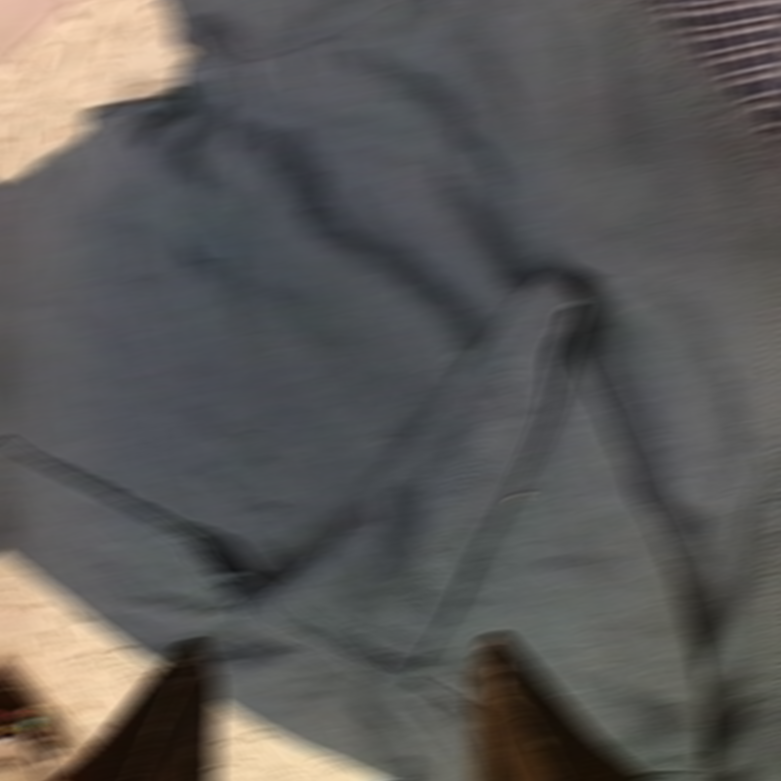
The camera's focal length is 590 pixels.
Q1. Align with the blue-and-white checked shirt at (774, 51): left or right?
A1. right

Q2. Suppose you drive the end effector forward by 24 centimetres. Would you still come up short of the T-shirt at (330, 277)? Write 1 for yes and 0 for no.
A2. 0

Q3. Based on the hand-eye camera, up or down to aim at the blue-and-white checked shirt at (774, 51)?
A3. up

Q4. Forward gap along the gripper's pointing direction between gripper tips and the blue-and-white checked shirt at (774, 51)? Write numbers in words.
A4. eight centimetres

